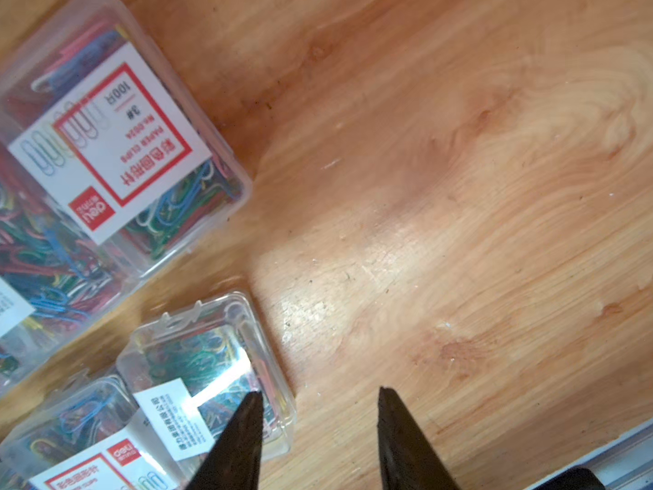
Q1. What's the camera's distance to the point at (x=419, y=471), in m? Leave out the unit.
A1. 0.067

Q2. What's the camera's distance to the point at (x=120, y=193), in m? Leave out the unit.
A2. 0.094

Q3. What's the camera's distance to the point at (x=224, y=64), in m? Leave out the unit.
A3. 0.109

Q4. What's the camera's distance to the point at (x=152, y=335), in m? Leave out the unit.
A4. 0.123

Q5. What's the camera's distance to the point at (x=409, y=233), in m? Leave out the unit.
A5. 0.136

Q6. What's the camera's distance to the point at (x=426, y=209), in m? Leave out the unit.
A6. 0.133

